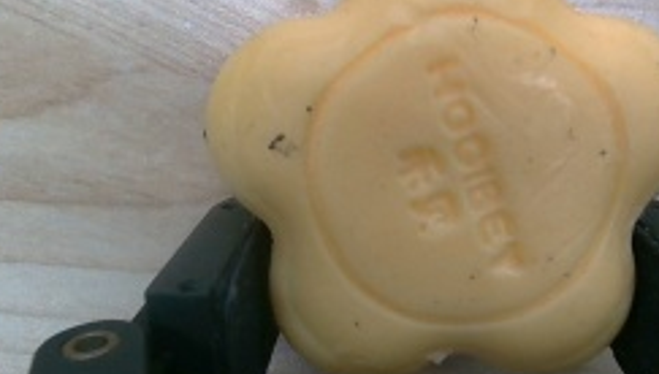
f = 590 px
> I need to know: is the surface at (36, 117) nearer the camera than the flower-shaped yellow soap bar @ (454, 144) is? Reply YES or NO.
NO
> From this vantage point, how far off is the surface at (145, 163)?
about 4.1 in
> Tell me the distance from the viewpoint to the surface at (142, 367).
about 2.5 in
